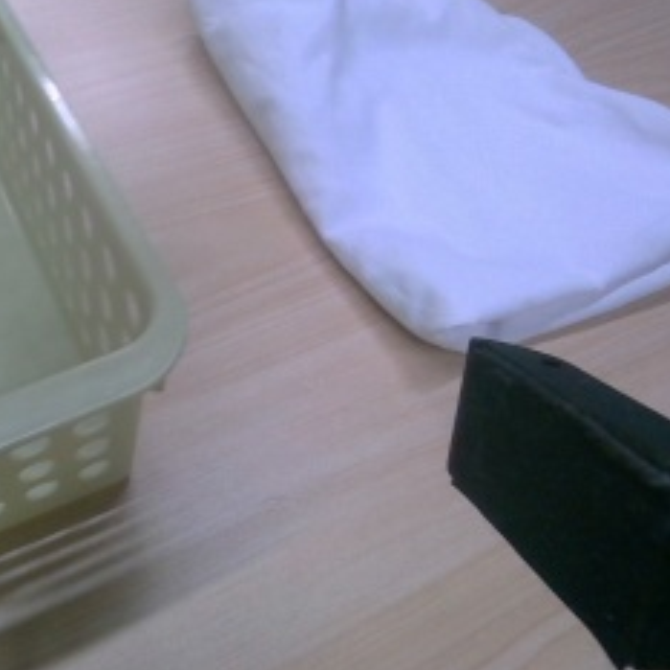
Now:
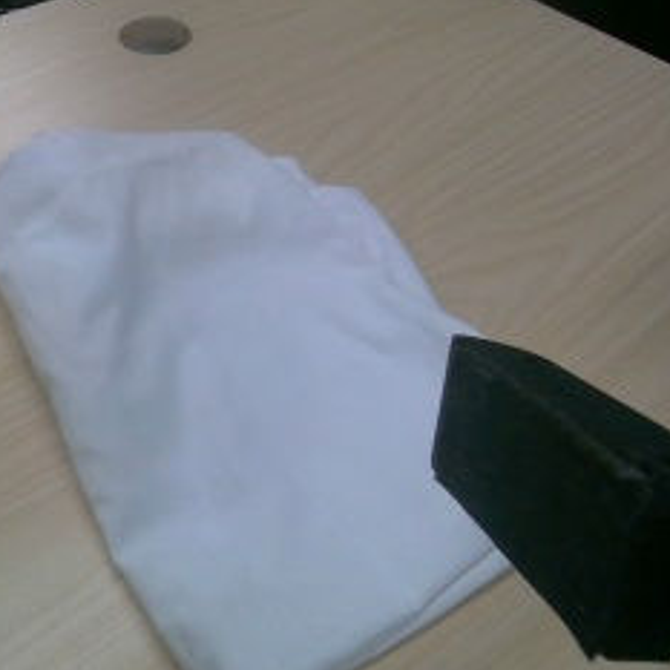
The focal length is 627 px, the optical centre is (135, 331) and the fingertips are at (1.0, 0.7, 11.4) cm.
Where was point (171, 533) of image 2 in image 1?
[378, 220]
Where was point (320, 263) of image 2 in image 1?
[504, 58]
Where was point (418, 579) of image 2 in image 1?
[601, 268]
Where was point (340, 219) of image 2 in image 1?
[519, 32]
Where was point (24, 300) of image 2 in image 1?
[242, 46]
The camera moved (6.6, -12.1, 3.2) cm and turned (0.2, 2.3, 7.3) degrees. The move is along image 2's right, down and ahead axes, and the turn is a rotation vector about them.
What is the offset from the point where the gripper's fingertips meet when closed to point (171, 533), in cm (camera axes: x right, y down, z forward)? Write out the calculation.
In image 1: (378, 220)
Lens distortion: small
With the camera's turn undone = (378, 220) rotated by (-0.2, -2.3, -7.3) degrees = (334, 196)
Disparity in y = 196 - 533 = -337 px
Pixels from centre = 196 - 331 = -135 px
Depth = (focal length * move down - pixels from centre * move ahead) / disparity = (627 * (-12.1) - (-135) * 3.2) / (-337) = (-7586.7 - (-432)) / (-337) = -7154.7 / (-337) = 21.2 cm
Right of the camera = (x - centre x) * depth / focal length = (171 - 135) * 21.2 / 627 = 1.2 cm
Down from the camera = (y - centre y) * depth / focal length = (533 - 331) * 21.2 / 627 = 6.8 cm
Offset = (right, down, depth) - fingertips = (1.2, 6.8, 21.2) - (1.0, 0.7, 11.4) = (0.2, 6.1, 9.8) cm
If I closed now, would that point be between the fingertips? no
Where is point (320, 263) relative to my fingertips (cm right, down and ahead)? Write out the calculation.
In image 1: (504, 58)
Lens distortion: small
With the camera's turn undone = (504, 58) rotated by (-0.2, -2.3, -7.3) degrees = (434, 24)
Disparity in y = 24 - 263 = -239 px
Pixels from centre = 24 - 331 = -307 px
Depth = (focal length * move down - pixels from centre * move ahead) / disparity = (627 * (-12.1) - (-307) * 3.2) / (-239) = (-7586.7 - (-982.4)) / (-239) = -6604.3 / (-239) = 27.6 cm
Right of the camera = (x - centre x) * depth / focal length = (320 - 135) * 27.6 / 627 = 8.1 cm
Down from the camera = (y - centre y) * depth / focal length = (263 - 331) * 27.6 / 627 = -3.0 cm
Offset = (right, down, depth) - fingertips = (8.1, -3.0, 27.6) - (1.0, 0.7, 11.4) = (7.1, -3.7, 16.2) cm
If I closed now, would that point be between the fingertips? no
